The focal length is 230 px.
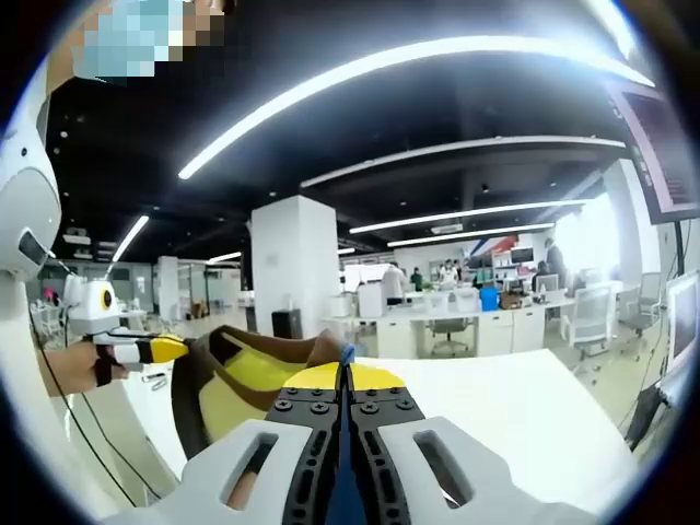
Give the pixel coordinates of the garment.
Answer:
(246, 377)

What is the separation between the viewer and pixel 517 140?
1887mm

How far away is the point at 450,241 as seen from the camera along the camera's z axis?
5.407 m

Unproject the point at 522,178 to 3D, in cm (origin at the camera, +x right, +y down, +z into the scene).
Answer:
(333.3, -158.9, 321.5)

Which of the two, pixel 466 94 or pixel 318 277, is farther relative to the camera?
pixel 318 277

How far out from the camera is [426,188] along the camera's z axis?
3.910 meters

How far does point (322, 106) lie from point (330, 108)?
97mm

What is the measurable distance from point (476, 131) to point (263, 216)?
11.202ft

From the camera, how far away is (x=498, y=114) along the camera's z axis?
73.79 inches

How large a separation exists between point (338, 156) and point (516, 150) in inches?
102.41

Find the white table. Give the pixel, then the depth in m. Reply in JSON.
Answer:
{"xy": [491, 405], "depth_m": 0.559}

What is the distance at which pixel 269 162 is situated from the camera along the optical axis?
279.3cm

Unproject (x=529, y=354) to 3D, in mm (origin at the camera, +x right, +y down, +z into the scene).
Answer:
(935, 467, 827)

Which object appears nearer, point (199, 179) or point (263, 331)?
point (199, 179)

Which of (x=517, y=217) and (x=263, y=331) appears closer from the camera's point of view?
(x=263, y=331)

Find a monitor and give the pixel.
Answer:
(667, 142)

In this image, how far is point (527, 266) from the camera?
4233 millimetres

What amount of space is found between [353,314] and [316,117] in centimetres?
241.6

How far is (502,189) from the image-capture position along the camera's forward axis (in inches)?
147.48

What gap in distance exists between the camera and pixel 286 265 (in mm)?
3278
